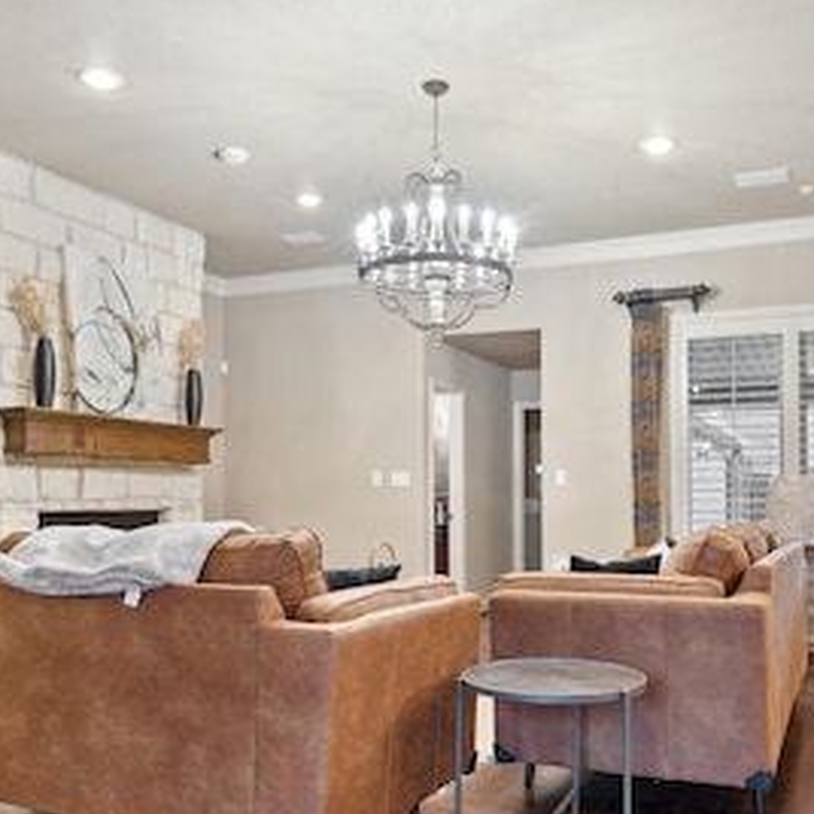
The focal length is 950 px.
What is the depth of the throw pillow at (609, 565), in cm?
376.0
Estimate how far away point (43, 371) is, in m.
5.100
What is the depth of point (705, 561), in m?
3.162
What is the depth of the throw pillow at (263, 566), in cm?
240.4
